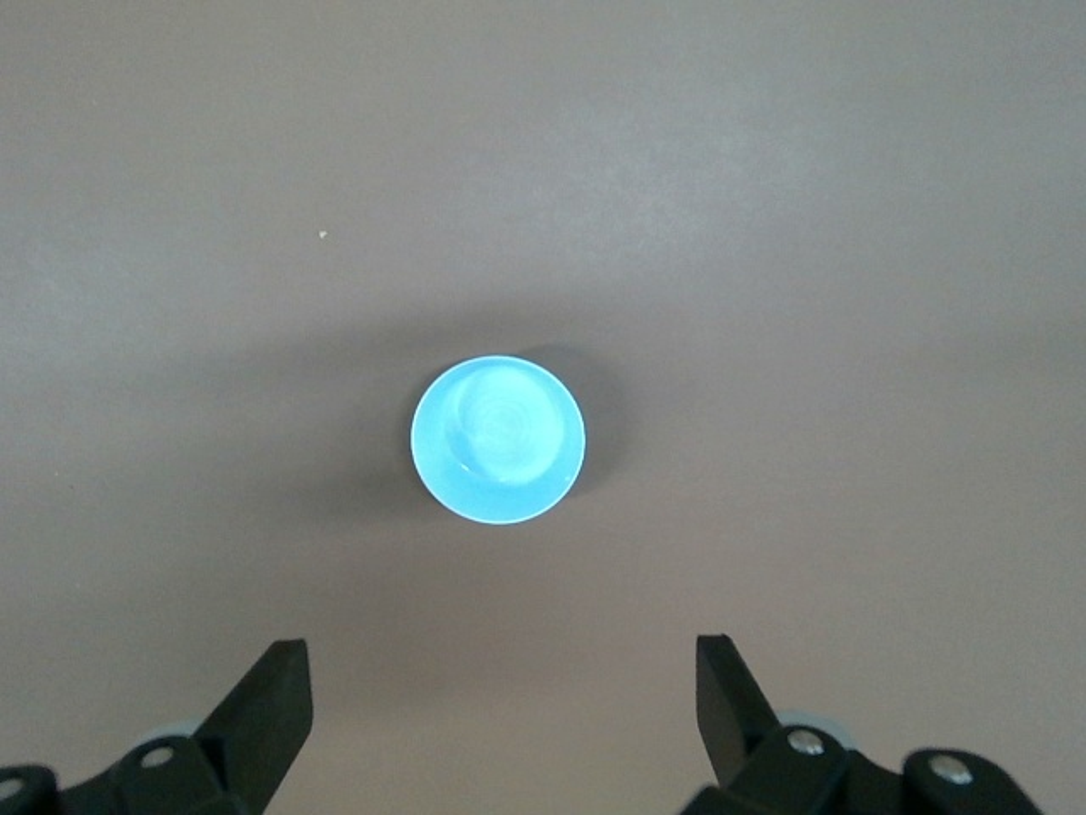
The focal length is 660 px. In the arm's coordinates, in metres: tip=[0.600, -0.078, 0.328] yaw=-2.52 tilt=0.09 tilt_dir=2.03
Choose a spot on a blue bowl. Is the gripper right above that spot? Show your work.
Blue bowl: at (496, 442)
Going straight down, the gripper lands at: (534, 398)
Error right in the image ≈ -0.029 m
Error up in the image ≈ -0.034 m
Image right, in the arm's axes = (cos(yaw), sin(yaw)) = (cos(-2.52), sin(-2.52)) = (-0.813, -0.582)
Image up, in the arm's axes = (-sin(yaw), cos(yaw)) = (0.582, -0.813)
Move = error right × image right + error up × image up = -0.029 × (-0.813, -0.582) + (-0.034) × (0.582, -0.813) = (0.004, 0.045) m
Target = tip + move = (0.600, -0.078) + (0.004, 0.045) = (0.604, -0.033) m
Length of the move = √(0.004² + 0.045²) = 0.045 m
Lined up (within 0.02 m)? 0.045 ≥ 0.02, so no
